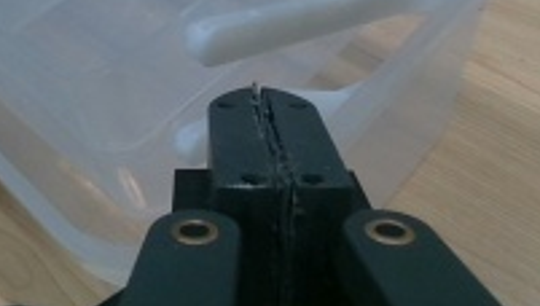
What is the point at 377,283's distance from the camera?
6.6 cm

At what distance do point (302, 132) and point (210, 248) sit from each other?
3.5 cm

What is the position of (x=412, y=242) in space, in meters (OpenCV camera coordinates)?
(0.017, 0.011, 0.074)

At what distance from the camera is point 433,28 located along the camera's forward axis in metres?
0.17

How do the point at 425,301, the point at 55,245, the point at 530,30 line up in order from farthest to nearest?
the point at 530,30, the point at 55,245, the point at 425,301

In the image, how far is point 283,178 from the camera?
0.281 feet

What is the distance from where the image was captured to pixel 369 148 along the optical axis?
0.21 meters

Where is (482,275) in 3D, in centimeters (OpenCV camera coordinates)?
(8.0, 4.6, 23.7)

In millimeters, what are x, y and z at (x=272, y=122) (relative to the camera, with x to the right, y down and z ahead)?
(0, -6, 110)

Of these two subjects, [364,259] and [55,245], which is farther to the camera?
[55,245]

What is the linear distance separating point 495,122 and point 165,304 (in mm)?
247

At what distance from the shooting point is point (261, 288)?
8.5cm

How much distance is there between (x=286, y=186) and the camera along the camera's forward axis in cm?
8.4

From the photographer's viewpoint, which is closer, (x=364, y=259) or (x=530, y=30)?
(x=364, y=259)

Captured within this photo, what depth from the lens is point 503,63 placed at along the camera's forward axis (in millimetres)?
299

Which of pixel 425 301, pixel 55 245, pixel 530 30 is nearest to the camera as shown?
pixel 425 301

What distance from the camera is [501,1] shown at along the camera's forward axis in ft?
1.07

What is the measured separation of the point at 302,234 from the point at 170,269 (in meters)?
0.02

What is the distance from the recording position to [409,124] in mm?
231

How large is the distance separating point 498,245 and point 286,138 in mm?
175
